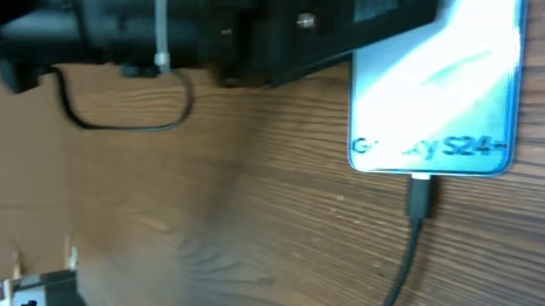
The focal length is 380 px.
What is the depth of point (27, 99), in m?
0.732
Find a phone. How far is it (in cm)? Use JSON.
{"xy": [435, 79], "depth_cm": 19.1}
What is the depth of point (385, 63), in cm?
21.1
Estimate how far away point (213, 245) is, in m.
0.383
